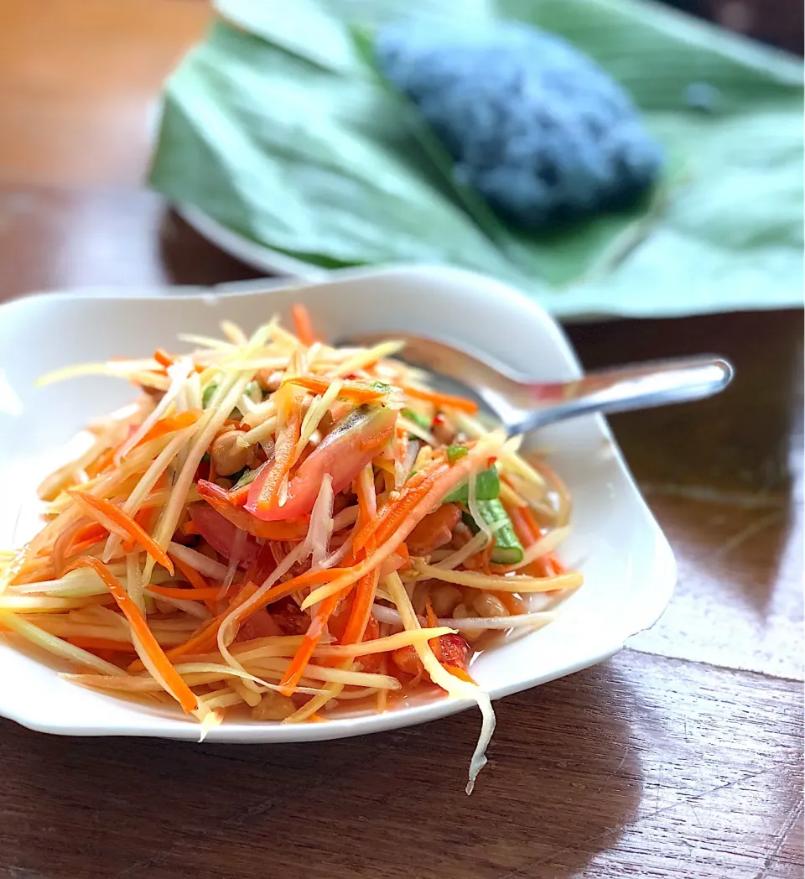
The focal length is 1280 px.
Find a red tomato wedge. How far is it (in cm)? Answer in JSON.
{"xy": [330, 460], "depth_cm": 37.1}
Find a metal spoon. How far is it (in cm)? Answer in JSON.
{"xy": [556, 397], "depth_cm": 45.0}
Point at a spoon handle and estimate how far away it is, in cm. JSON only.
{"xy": [629, 388], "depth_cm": 44.1}
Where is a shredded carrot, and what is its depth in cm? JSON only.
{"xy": [143, 635], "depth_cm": 36.4}
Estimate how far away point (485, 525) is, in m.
0.399
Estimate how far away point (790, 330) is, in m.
0.559
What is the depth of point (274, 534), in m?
0.369
